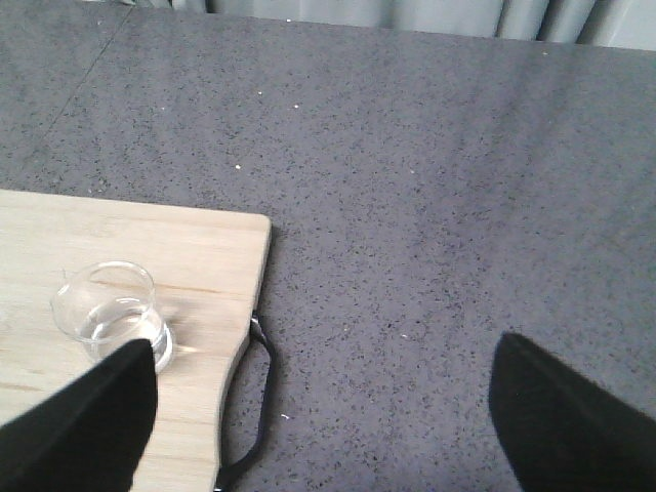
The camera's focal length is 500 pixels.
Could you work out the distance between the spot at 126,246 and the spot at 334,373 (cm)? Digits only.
17.1
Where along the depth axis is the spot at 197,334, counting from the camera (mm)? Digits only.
314
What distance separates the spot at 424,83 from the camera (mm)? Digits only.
533
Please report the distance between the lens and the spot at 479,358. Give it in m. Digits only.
0.333
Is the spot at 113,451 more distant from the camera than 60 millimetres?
Yes
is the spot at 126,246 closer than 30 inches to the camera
Yes
